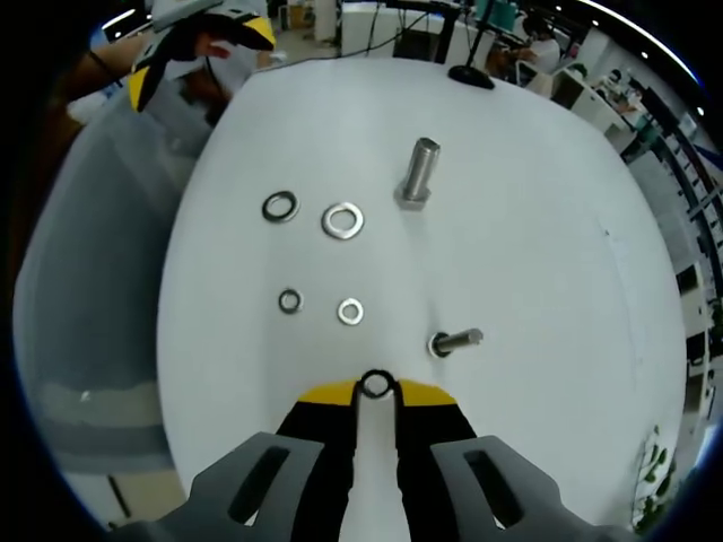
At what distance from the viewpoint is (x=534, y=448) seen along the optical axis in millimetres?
135

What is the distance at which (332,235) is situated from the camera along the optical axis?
19.3cm

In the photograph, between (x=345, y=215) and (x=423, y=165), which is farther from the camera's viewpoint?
(x=345, y=215)

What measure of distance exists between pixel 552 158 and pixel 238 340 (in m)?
0.492

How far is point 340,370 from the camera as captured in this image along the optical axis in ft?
0.517

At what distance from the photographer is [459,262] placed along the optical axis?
19.3 centimetres

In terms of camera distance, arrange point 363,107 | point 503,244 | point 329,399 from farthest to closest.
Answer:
1. point 363,107
2. point 503,244
3. point 329,399

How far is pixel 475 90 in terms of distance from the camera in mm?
337

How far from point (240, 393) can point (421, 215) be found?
0.697 feet

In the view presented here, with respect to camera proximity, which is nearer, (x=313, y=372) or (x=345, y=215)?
(x=313, y=372)

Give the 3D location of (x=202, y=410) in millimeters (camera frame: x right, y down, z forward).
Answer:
(-135, 109, 134)

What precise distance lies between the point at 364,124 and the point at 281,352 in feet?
0.872

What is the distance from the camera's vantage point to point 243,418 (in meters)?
0.138

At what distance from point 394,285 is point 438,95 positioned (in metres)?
0.347

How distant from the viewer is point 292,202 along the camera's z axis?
203 millimetres

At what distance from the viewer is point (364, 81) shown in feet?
1.007

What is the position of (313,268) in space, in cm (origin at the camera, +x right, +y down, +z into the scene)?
(-4.4, -0.6, 18.3)
